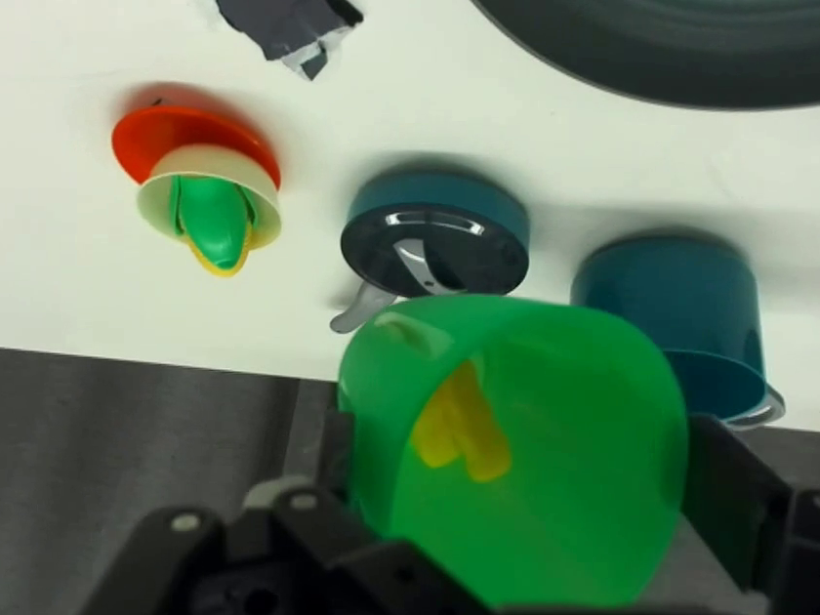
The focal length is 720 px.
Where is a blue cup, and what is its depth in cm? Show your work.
Pixel: (671, 279)
Edges: (617, 242), (764, 378)
Apparent size = √((764 − 617)² + (378 − 242)²) = 200 px
Physical size ≈ 10.9 cm
Depth = focal length × physical size / apparent size = 720 × 10.9 / 200 = 39.2 cm
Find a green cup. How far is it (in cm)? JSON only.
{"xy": [550, 535], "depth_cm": 18.2}
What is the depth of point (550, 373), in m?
0.18
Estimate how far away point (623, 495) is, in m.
0.17
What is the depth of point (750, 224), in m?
0.40
